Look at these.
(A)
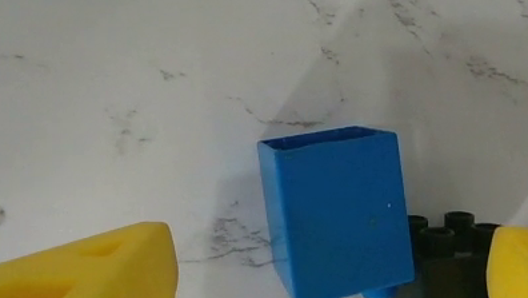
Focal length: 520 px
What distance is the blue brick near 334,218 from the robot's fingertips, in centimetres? 3.2
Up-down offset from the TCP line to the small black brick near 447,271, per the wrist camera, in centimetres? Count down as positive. +3.5
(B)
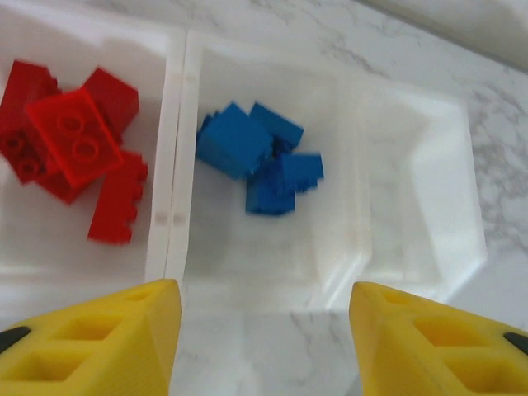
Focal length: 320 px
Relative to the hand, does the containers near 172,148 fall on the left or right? left
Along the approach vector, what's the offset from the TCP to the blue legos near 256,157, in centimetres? 13.5
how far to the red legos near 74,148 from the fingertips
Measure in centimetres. 15.2
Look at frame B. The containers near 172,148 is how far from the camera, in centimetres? 18.9
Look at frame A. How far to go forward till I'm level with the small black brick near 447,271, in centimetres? 2.7
